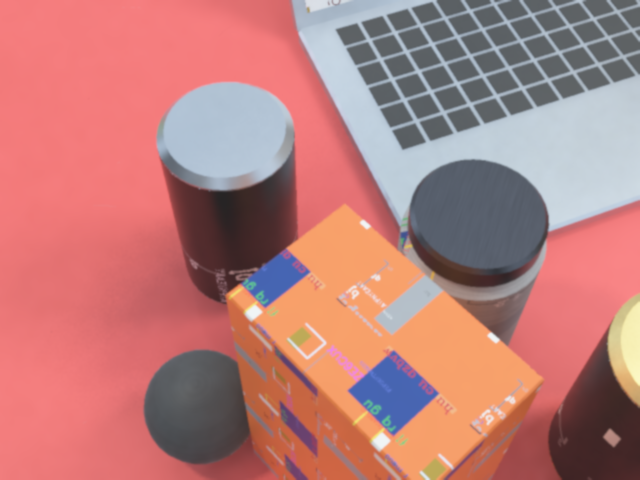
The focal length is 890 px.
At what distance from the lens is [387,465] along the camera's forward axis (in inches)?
11.48

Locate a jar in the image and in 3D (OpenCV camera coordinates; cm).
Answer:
[478, 238], at (6.9, -0.1, 38.9)

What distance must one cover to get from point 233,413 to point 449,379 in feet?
0.509

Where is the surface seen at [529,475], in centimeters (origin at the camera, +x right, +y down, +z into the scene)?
(10.8, 12.1, 45.9)

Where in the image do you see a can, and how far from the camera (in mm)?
(229, 181), 409 mm

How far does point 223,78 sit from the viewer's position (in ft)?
1.977

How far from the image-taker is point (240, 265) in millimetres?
467

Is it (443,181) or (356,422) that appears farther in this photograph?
(443,181)

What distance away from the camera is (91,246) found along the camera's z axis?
0.532 metres

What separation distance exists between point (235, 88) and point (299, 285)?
0.151 meters

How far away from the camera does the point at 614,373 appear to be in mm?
362

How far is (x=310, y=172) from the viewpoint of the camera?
1.840 ft

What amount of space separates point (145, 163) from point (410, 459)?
33.2 centimetres

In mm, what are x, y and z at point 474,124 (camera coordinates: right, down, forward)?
(98, -73, 565)

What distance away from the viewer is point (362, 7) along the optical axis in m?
0.619

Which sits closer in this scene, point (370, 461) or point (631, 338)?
point (370, 461)

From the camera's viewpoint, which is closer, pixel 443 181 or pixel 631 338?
pixel 631 338

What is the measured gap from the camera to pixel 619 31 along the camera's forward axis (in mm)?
609

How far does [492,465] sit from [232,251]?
170mm
